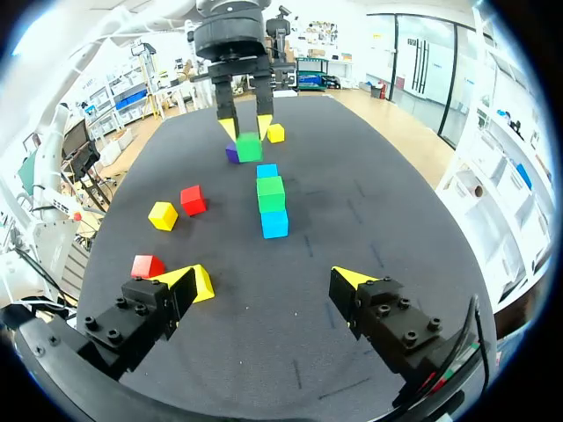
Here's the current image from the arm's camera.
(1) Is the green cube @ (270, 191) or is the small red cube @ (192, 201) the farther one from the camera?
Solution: small red cube
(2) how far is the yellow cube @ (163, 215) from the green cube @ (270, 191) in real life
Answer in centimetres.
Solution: 15.4
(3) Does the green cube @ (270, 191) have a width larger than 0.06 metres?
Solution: no
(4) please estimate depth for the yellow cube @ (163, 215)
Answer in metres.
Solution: 0.229
